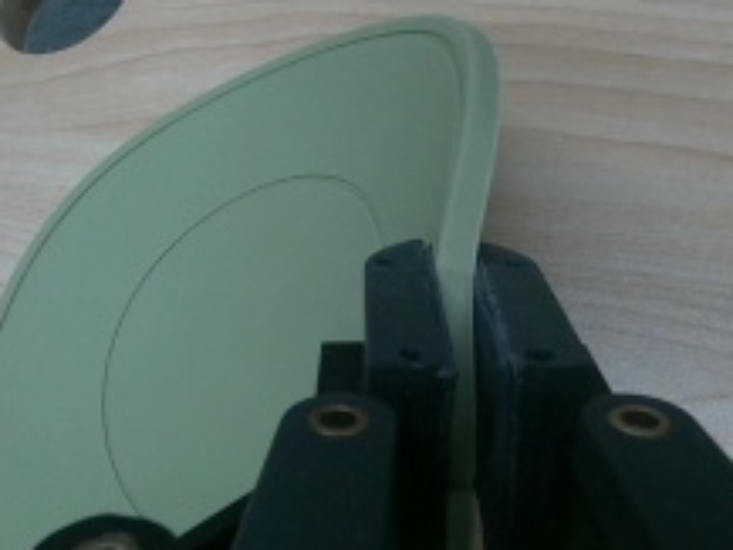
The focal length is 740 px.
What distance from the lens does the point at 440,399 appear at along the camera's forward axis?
7.6 centimetres

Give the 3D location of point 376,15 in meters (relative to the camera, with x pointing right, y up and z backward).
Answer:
(0.003, 0.072, -0.201)

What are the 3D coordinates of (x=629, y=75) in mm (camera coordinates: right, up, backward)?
(64, 49, -176)

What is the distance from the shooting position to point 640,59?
177mm

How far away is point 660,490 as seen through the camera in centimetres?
6.1

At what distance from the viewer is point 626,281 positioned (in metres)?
0.158

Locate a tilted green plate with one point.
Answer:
(224, 342)

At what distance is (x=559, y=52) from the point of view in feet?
0.600

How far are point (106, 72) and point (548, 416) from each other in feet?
0.614

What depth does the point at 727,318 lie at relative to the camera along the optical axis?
0.496ft

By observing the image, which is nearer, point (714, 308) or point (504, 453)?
point (504, 453)

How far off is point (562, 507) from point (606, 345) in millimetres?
83

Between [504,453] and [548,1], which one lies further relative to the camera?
[548,1]

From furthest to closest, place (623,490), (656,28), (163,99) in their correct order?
(163,99), (656,28), (623,490)

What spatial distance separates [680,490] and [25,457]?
15.3 cm

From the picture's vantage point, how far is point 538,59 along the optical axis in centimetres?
18.4

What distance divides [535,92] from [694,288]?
0.061 meters

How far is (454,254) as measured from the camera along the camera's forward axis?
0.341ft
